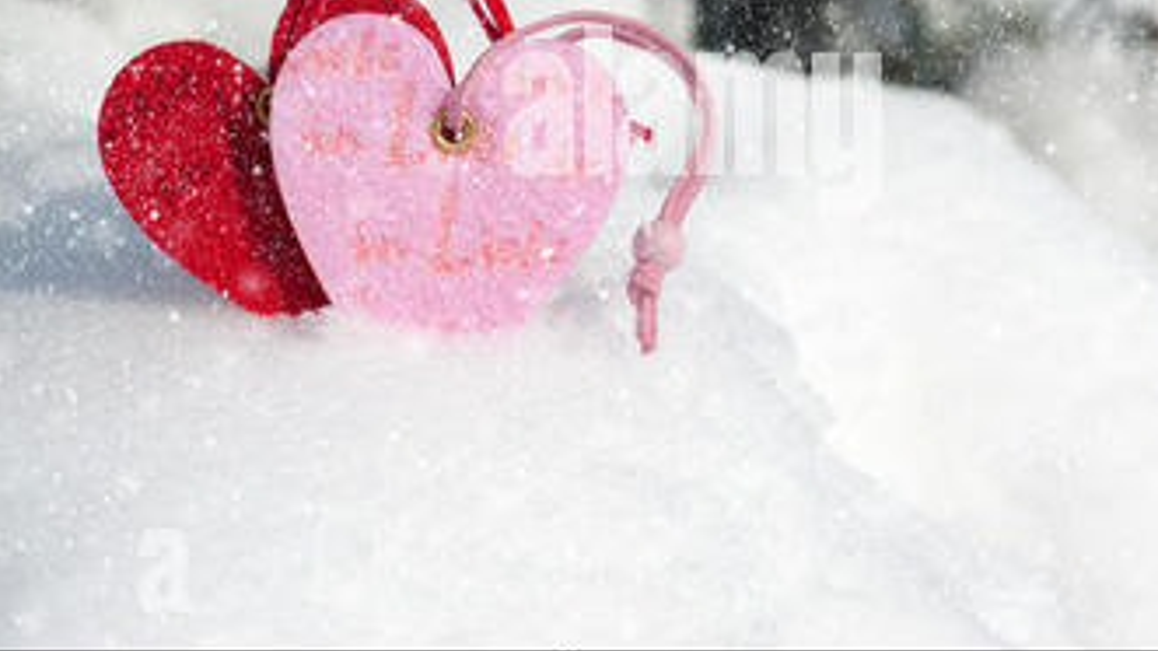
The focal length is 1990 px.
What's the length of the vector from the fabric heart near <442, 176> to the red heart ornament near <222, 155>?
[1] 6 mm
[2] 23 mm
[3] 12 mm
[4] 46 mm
[4] 46 mm

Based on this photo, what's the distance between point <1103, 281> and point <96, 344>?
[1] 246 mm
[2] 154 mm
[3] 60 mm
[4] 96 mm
[1] 246 mm

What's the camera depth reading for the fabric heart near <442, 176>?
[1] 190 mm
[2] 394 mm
[2] 394 mm

